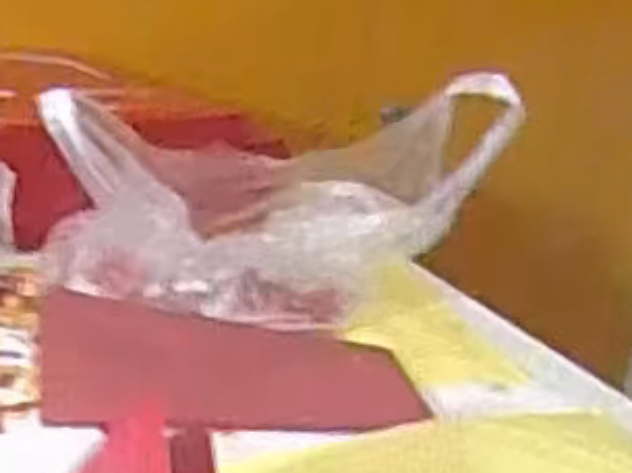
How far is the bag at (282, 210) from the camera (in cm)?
65.4
